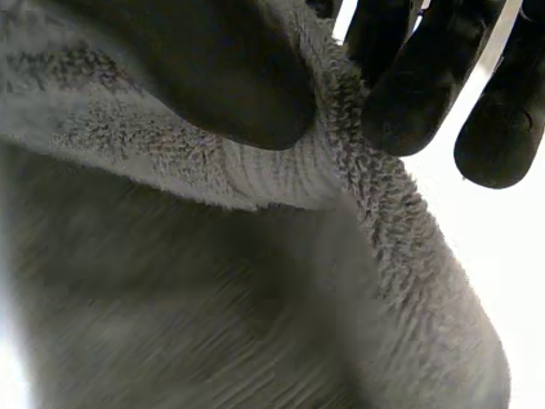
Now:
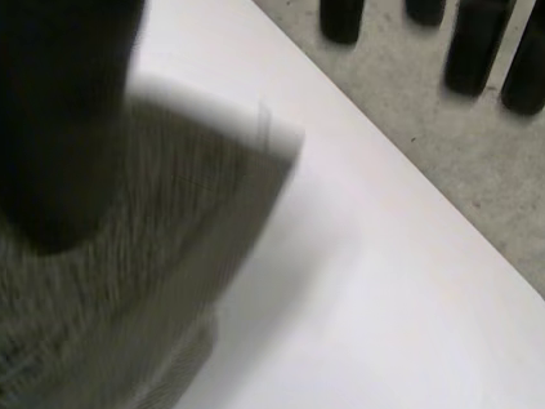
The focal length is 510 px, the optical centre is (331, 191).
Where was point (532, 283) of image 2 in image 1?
out of view
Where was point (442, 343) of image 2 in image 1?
out of view
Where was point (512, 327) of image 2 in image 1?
out of view
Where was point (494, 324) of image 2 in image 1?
out of view
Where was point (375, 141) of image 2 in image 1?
out of view
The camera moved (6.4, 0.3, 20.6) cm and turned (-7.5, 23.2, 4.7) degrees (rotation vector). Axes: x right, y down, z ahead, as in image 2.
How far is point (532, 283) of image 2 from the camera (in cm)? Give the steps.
Same point in image 1: out of view, so can't triangulate
Depth by eye ≈ 54.8 cm
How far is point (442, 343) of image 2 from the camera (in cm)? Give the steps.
Same point in image 1: out of view, so can't triangulate
Depth by eye ≈ 32.7 cm
